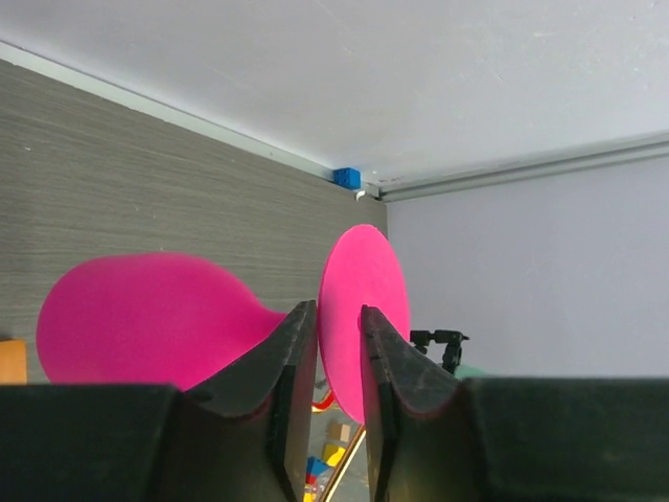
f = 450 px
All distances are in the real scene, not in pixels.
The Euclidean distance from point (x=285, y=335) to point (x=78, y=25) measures 15.9 inches.
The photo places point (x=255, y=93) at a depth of 20.5 inches.
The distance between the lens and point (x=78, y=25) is 15.1 inches.
